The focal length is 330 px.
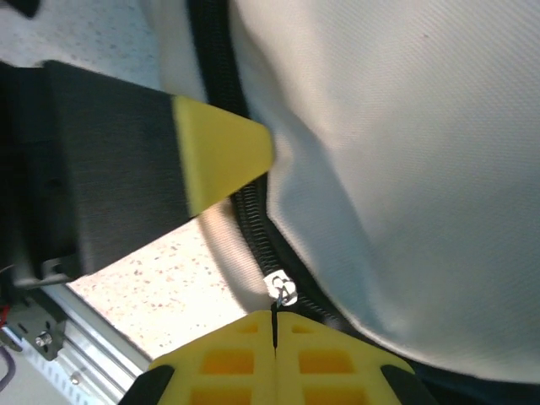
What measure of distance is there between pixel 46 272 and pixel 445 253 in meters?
0.120

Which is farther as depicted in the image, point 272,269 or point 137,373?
point 137,373

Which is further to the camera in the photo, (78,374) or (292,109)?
(78,374)

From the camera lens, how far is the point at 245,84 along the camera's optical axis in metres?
0.120

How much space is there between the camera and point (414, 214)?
0.107 metres

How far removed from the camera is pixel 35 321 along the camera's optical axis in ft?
1.013

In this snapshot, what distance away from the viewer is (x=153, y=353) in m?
0.259

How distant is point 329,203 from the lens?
0.381 feet

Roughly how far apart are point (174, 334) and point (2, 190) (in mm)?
180

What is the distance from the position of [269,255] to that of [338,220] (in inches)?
1.09

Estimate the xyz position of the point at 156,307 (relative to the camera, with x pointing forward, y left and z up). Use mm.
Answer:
(239, 83, -74)

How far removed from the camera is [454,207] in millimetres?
99

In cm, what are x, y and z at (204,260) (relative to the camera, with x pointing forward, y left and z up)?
(20.4, 4.1, -3.4)

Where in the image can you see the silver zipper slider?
(283, 289)

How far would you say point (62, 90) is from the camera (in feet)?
0.272

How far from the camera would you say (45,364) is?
350mm

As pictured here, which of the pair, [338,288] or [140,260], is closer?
[338,288]
